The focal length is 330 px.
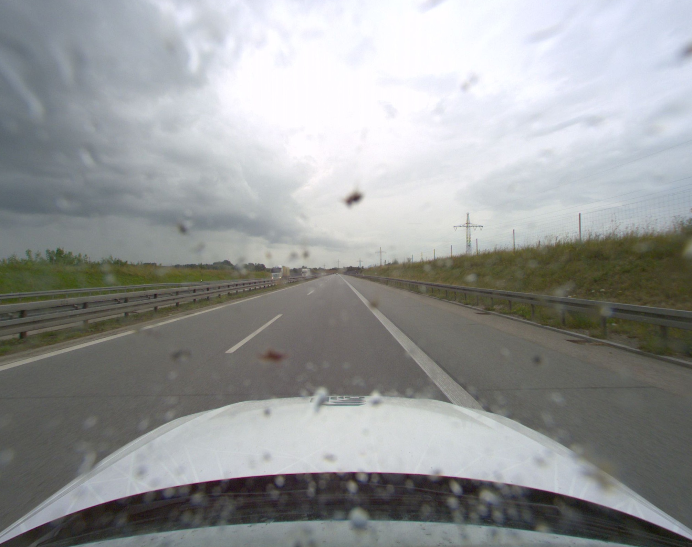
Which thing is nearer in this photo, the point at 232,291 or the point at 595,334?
the point at 595,334

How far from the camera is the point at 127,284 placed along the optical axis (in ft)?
122

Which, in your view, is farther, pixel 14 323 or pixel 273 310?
pixel 273 310

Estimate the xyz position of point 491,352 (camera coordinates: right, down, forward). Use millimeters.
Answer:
(2652, 1426, 6265)

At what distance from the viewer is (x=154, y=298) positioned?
13.5 m

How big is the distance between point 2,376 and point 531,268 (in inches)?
670

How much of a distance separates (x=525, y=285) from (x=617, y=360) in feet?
29.4

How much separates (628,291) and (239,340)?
1036 centimetres

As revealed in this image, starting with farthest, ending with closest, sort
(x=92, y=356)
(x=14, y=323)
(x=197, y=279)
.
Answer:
(x=197, y=279) → (x=14, y=323) → (x=92, y=356)

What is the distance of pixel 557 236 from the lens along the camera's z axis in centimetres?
1798

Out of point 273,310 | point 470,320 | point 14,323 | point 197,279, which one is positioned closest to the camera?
point 14,323

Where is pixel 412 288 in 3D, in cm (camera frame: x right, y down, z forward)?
(506, 116, 2607)

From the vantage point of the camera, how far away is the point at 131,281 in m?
38.5

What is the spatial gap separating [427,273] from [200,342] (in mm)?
26043

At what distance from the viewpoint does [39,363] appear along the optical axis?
584 centimetres

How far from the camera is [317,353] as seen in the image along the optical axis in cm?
646

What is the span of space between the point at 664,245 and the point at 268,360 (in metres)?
11.7

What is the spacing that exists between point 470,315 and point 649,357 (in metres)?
5.66

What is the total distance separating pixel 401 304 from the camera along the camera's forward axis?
1556 centimetres

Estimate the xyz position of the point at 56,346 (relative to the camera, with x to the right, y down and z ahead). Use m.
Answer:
(-6.74, 1.66, 7.48)

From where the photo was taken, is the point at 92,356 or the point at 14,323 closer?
the point at 92,356

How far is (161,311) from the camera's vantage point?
13922 millimetres

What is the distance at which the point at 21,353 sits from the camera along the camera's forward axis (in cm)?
672
